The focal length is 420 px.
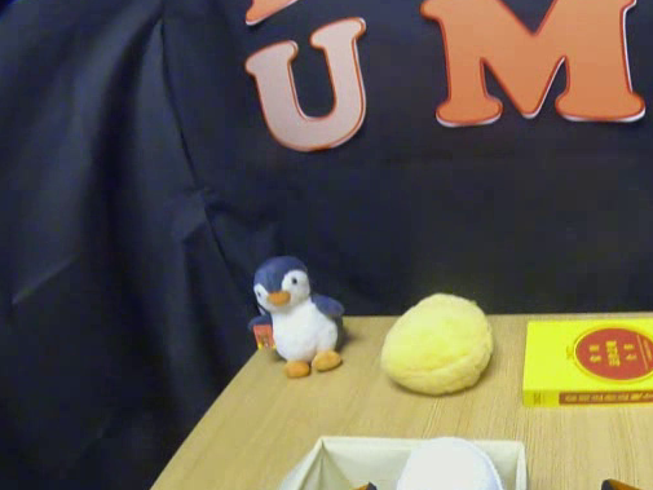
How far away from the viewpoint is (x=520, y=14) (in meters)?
0.57

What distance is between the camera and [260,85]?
875 millimetres

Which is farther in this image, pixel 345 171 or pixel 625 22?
pixel 345 171

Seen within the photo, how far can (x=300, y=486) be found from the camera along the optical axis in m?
0.32

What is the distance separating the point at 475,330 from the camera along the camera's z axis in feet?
1.81

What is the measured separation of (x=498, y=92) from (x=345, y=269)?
52.9cm

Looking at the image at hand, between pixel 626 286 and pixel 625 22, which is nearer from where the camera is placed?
pixel 625 22

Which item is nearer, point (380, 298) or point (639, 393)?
point (639, 393)

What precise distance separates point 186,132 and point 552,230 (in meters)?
0.90

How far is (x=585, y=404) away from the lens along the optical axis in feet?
1.43

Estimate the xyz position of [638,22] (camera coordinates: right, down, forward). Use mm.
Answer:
(432, -461, 471)

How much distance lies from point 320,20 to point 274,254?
60.8 centimetres

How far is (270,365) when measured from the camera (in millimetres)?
780

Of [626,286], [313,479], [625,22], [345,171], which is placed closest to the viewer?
[313,479]

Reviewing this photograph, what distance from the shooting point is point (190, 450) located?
596mm

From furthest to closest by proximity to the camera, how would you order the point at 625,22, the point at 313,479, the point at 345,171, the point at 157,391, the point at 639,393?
the point at 157,391 → the point at 345,171 → the point at 625,22 → the point at 639,393 → the point at 313,479

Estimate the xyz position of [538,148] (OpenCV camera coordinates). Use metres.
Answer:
(0.344, -0.206, 0.651)

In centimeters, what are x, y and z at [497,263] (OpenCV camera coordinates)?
(32.3, 3.6, 76.4)

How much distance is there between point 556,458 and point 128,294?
38.60 inches

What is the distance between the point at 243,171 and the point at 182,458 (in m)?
0.68

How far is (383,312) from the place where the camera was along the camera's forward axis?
94.5 cm

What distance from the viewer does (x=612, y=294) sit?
0.66 meters

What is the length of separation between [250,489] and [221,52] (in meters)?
0.97
